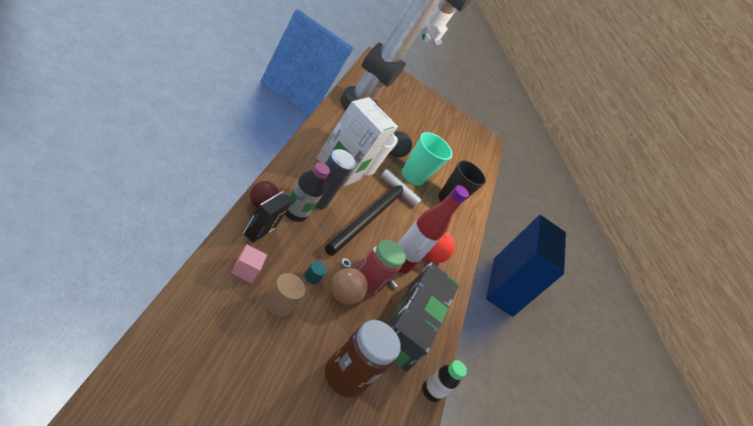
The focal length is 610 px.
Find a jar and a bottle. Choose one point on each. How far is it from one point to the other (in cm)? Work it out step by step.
Jar: pixel (382, 264), depth ≈ 113.1 cm
Bottle: pixel (430, 229), depth ≈ 118.9 cm
Offset across the image ≈ 11.4 cm
Depth offset = 118.9 − 113.1 = 5.8 cm
Distance = √(offset across the image² + depth offset²) = √(11.4² + 5.8²) = 12.8 cm
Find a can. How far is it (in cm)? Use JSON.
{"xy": [336, 175], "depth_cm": 120.1}
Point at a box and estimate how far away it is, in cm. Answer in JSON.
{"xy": [267, 216], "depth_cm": 107.5}
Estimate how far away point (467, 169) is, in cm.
151.7
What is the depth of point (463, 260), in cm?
141.2
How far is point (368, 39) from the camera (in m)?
3.75
